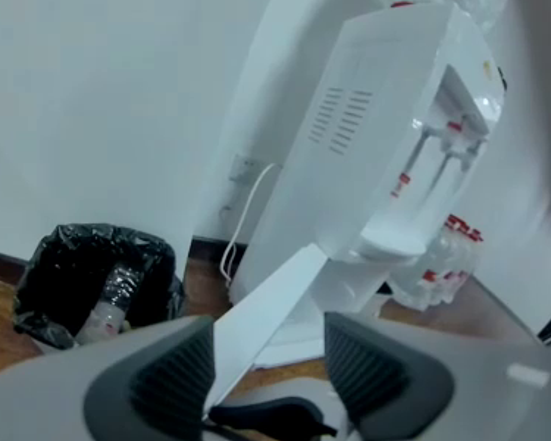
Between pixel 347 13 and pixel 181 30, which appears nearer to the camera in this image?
pixel 181 30

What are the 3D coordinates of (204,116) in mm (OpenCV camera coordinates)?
(-114, -171, 330)

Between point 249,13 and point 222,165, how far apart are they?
0.415 metres

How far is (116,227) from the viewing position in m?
0.340

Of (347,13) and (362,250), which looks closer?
(362,250)

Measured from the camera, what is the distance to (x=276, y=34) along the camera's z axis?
0.483 m

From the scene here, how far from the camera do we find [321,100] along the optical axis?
1.397ft

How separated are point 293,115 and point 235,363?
0.631 metres

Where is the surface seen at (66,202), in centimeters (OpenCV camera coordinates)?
(-37.4, -2.9, 30.0)

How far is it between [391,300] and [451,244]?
0.394 metres

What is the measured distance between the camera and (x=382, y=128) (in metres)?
0.295

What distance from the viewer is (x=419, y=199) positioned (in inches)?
15.79

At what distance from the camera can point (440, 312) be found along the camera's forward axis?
3.630 feet

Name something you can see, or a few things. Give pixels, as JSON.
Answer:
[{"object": "white water dispenser", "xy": [395, 130]}]

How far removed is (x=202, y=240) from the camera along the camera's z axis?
0.731 m

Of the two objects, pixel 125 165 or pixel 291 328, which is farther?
pixel 291 328

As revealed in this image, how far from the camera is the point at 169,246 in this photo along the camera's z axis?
1.228 ft

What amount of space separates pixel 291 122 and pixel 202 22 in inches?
16.03
